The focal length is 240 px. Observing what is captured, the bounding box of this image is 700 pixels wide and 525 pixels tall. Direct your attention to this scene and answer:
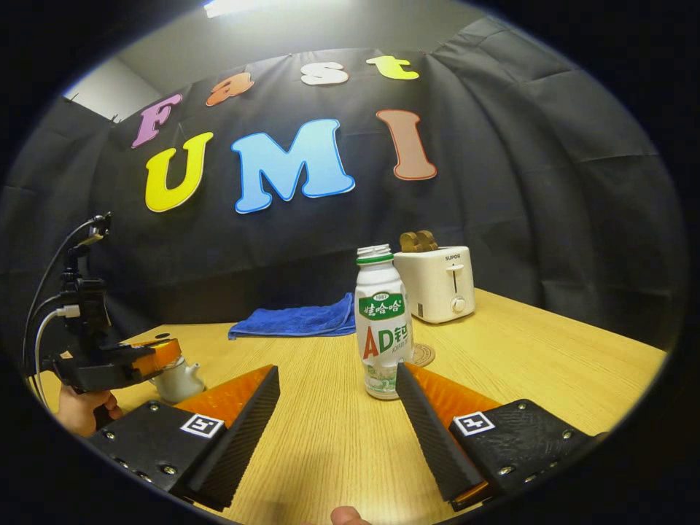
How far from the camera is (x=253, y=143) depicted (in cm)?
61.1

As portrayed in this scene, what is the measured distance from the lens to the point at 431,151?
2.145 feet

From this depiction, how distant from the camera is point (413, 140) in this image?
648 millimetres

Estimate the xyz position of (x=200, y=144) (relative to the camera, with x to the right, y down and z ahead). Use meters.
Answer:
(-0.529, -0.492, 0.607)

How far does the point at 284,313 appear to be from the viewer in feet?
1.933

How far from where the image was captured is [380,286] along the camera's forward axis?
21.7 cm

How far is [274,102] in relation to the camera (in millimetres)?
619

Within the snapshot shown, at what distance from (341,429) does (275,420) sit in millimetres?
78

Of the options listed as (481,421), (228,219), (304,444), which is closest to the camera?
(481,421)

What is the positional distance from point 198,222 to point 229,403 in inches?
28.18

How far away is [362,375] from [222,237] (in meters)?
0.588

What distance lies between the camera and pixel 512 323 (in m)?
0.357

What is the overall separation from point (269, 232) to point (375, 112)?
22.68 inches

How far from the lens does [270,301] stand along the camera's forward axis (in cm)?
65.6

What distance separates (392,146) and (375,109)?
0.191m

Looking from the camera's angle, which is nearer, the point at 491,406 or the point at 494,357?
the point at 491,406

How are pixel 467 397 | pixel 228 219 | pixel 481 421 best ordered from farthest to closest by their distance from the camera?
pixel 228 219, pixel 467 397, pixel 481 421

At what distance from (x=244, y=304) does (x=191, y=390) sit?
0.455 metres

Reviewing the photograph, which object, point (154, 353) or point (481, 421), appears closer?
point (481, 421)

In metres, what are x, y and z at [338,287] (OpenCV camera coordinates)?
(-0.032, 0.081, 0.657)

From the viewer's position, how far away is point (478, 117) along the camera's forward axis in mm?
599

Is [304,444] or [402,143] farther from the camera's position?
[402,143]

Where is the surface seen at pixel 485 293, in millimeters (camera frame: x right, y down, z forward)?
(399, 99, 595)
